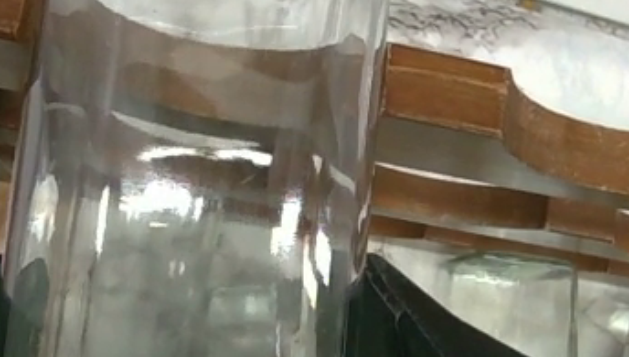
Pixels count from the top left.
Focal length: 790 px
<question>What depth would a depth sensor at the camera report for the spot at pixel x=432, y=209?
A. 29.4 cm
B. 48.1 cm</question>
<answer>A.</answer>
<question>What's the depth of the spot at pixel x=198, y=198 in this frame?
A. 12.1 cm
B. 45.4 cm
C. 23.5 cm
D. 87.9 cm</question>
<answer>A.</answer>
<question>the depth at the spot at pixel x=52, y=251?
A. 11.6 cm
B. 3.7 cm
C. 20.5 cm
D. 6.6 cm</question>
<answer>A.</answer>
<question>Measure the straight-line distance from the spot at pixel x=110, y=328 to the spot at pixel x=406, y=266.
A. 77.6 cm
B. 32.0 cm
C. 49.9 cm</question>
<answer>B.</answer>
<question>The spot at pixel x=406, y=266 vs the spot at pixel x=110, y=328: is the first one nearer the camera?
A. No
B. Yes</question>
<answer>A.</answer>
<question>What distance separates the spot at pixel x=582, y=26 from the camera?
A. 26.8 cm
B. 15.1 cm
C. 47.4 cm
D. 83.9 cm</question>
<answer>C.</answer>
<question>Depth estimate for the spot at pixel x=617, y=218, please.
A. 17.3 cm
B. 29.0 cm
C. 81.9 cm
D. 48.8 cm</question>
<answer>B.</answer>
